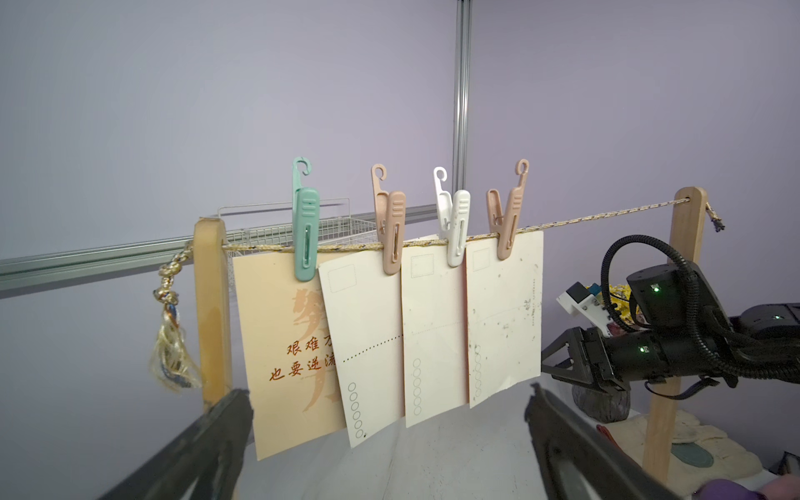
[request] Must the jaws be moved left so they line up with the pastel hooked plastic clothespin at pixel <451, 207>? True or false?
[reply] false
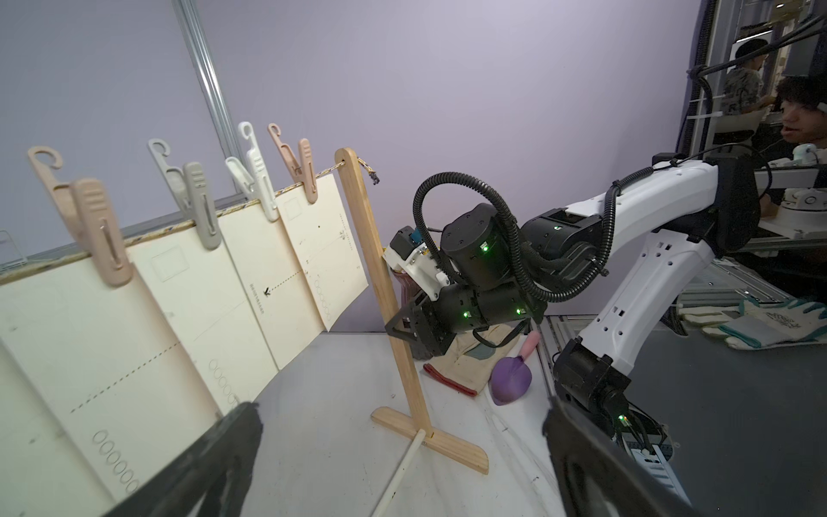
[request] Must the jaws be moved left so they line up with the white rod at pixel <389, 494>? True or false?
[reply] true
